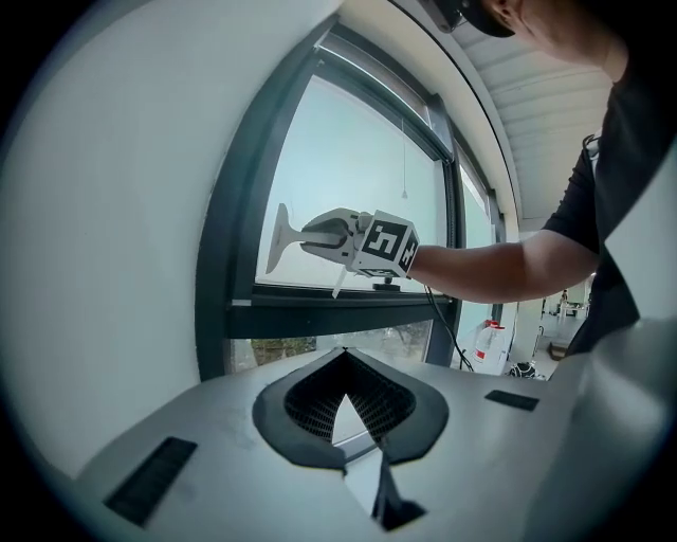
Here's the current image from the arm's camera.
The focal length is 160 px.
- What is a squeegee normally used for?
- It is used to wipe water off smooth surfaces such as glass.
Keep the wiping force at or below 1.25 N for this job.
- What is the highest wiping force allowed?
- 1.25 N
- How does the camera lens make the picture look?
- Curved and wide, with dark corners
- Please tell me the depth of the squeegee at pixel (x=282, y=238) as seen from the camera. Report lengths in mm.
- Measured from the camera, the squeegee at pixel (x=282, y=238) is 310 millimetres away.
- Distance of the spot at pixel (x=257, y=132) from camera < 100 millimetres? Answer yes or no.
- no
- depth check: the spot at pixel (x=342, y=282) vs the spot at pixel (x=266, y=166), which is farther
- Of the pair the spot at pixel (x=342, y=282) and the spot at pixel (x=266, y=166), the one farther out is the spot at pixel (x=342, y=282).
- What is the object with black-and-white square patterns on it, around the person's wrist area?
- A cube with printed markers
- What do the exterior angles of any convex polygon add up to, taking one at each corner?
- They always add up to 360 degrees.
